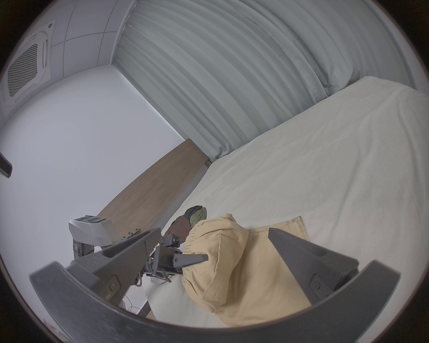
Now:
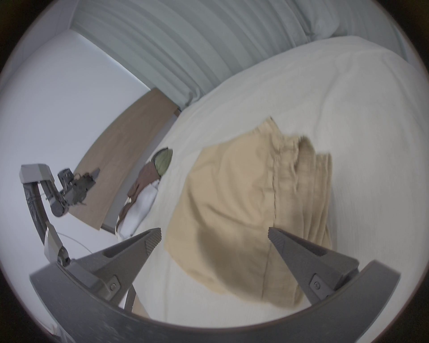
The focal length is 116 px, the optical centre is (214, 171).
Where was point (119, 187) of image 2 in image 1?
[148, 229]
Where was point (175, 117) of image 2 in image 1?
[206, 168]
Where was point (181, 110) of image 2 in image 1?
[211, 161]
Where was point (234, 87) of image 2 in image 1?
[264, 153]
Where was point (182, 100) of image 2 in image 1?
[213, 153]
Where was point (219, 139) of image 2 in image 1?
[255, 219]
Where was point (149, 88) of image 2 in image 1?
[183, 139]
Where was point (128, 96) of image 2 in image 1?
[165, 144]
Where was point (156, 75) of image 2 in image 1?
[191, 128]
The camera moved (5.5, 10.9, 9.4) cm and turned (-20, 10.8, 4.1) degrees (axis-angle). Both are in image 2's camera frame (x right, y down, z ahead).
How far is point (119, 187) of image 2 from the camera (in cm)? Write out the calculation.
Same point in image 1: (148, 229)
Lens distortion: too large to triangulate
Depth ≈ 77.5 cm
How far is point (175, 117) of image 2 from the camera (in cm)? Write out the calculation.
Same point in image 1: (206, 168)
Lens distortion: too large to triangulate
Depth ≈ 128.7 cm
